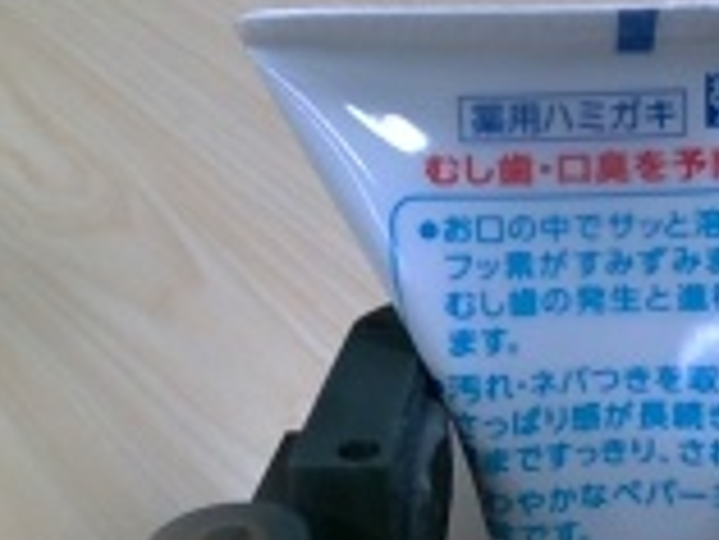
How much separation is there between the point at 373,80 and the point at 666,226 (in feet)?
0.08

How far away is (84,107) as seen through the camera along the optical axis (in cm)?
43.1

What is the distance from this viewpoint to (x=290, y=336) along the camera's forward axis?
0.984 ft

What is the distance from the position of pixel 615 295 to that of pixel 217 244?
0.27m

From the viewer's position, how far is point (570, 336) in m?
0.08

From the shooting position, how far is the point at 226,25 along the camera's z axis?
1.539 feet

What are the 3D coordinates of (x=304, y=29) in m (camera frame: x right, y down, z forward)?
(-0.004, -0.019, 0.080)

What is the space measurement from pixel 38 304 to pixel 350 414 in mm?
274

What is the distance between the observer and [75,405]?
29.6 centimetres

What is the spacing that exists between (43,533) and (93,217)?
0.14 meters

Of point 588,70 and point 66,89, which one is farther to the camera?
point 66,89

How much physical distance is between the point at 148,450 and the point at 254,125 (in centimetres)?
16.0

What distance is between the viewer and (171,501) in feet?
0.86

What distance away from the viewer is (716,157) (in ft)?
0.24

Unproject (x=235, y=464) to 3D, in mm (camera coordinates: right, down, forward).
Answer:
(-31, 51, 266)

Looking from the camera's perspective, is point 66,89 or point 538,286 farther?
point 66,89

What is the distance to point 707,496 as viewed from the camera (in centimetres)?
7.9

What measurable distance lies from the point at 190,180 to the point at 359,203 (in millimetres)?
300

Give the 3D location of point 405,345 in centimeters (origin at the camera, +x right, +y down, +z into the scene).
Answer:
(0.4, 0.7, 9.1)

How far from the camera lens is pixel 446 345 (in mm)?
82
